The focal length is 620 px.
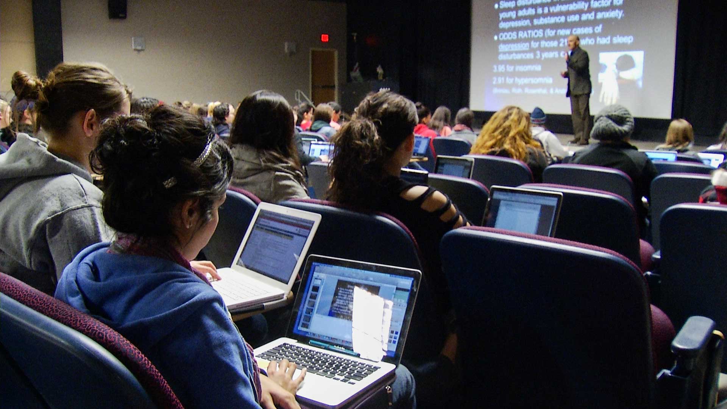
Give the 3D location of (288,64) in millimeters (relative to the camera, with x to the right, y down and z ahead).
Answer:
(-1527, -2865, 12625)

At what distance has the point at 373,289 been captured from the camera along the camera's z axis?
4.64ft

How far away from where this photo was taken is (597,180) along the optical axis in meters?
3.10

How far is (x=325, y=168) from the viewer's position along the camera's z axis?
3.69 m

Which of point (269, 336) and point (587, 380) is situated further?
point (269, 336)

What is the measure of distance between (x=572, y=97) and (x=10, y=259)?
7.98 metres

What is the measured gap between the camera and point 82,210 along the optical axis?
1.43 m

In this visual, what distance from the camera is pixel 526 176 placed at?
3469 mm

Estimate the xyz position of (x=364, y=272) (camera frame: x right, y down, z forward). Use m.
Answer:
(0.00, 0.16, 1.44)

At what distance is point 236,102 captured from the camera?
12.1 meters

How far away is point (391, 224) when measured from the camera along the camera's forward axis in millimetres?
1666

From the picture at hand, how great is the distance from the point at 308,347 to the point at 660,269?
1243mm

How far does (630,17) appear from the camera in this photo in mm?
8055

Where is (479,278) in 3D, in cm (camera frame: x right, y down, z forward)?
(28, 18, 147)

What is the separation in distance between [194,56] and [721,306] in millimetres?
11018

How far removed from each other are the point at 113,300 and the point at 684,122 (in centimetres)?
536

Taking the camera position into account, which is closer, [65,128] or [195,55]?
[65,128]

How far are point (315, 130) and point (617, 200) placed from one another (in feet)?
14.9

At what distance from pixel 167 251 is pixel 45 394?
0.27 metres

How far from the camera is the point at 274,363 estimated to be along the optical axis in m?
1.27

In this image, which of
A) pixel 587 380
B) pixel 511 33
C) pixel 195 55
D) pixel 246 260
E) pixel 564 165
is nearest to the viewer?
pixel 587 380

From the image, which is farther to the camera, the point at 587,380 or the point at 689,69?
the point at 689,69

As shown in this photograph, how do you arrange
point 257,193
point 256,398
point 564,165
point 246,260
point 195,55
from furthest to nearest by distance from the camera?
point 195,55, point 564,165, point 257,193, point 246,260, point 256,398
